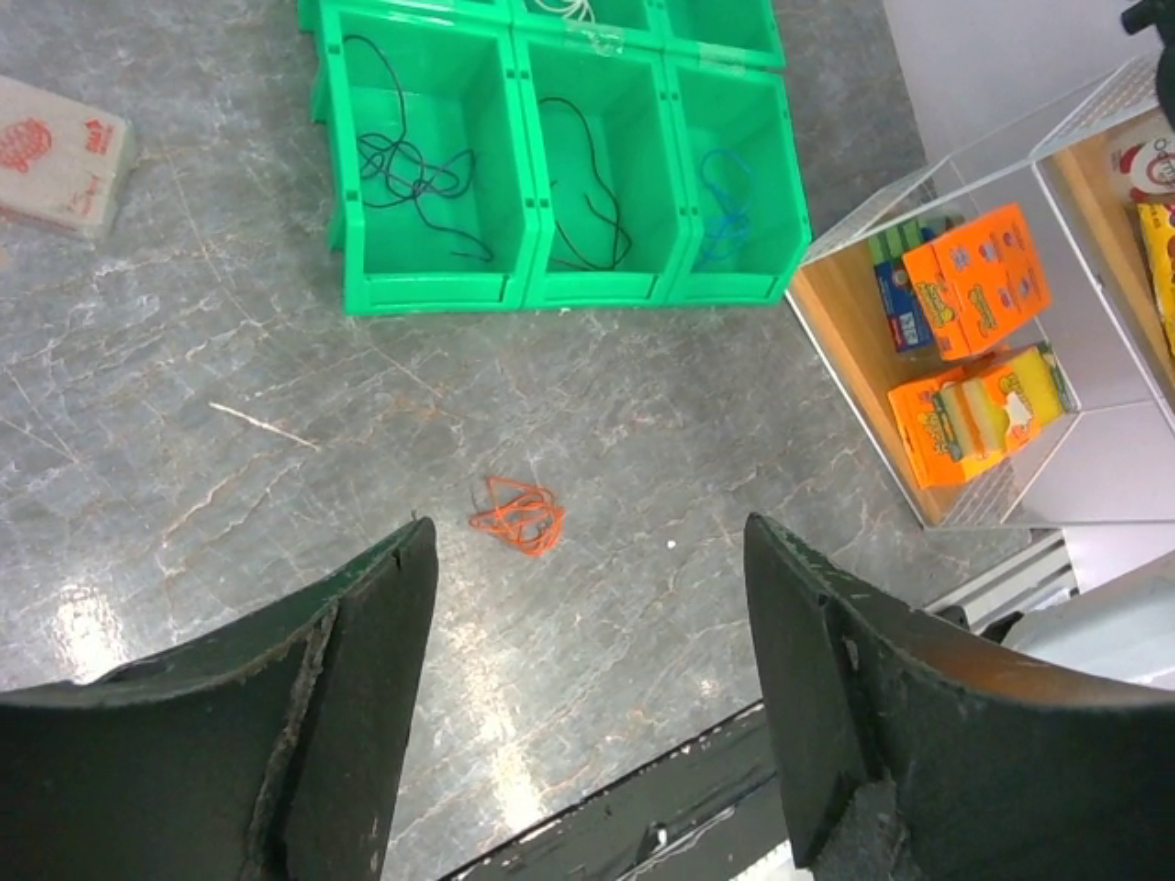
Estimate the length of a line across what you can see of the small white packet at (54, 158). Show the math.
True size ~ 7.3 cm
Edge pixels: (33, 221), (75, 101)
Apparent size = sqrt((75 - 33)**2 + (221 - 101)**2) = 127 px
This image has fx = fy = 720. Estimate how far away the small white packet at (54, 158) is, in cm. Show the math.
Distance from the camera = focal length * true size / apparent size = 720 * 7.3 / 127 = 41.4 cm
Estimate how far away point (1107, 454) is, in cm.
75.6
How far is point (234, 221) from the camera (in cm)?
45.5
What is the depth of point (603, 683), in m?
0.54
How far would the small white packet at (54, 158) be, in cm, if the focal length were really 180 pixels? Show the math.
Distance from the camera = focal length * true size / apparent size = 180 * 7.3 / 127 = 10.3 cm
